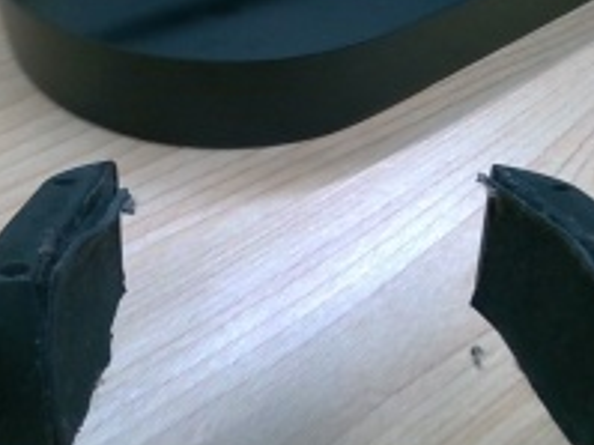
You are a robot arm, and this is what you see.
**Judge whether the spot at pixel 123,135 lies more than 0.29 metres away from the camera.
(A) No
(B) Yes**
(A) No

**farther from camera: the black oval tray seen at 204,100 or the spot at pixel 494,392?
(A) the spot at pixel 494,392
(B) the black oval tray seen at 204,100**
(B) the black oval tray seen at 204,100

**What is the distance between the camera and the spot at pixel 526,282?
(A) 0.09 metres
(B) 0.06 metres**
(A) 0.09 metres

